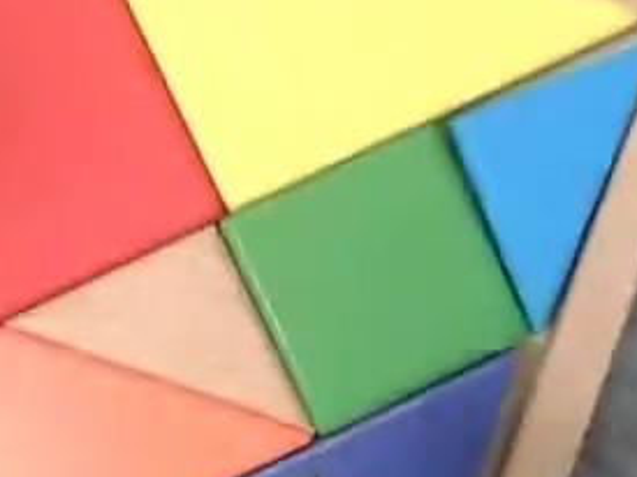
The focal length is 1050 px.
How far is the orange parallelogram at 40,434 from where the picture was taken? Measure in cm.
The camera is 16.4 cm from the orange parallelogram at 40,434.
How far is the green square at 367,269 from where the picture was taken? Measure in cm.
The camera is 16.4 cm from the green square at 367,269.
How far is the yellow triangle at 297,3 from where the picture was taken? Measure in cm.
The camera is 16.8 cm from the yellow triangle at 297,3.
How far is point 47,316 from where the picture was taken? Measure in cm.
The camera is 16.7 cm from point 47,316.
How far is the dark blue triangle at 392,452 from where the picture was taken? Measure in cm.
The camera is 16.3 cm from the dark blue triangle at 392,452.
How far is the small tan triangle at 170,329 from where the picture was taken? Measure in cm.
The camera is 16.7 cm from the small tan triangle at 170,329.
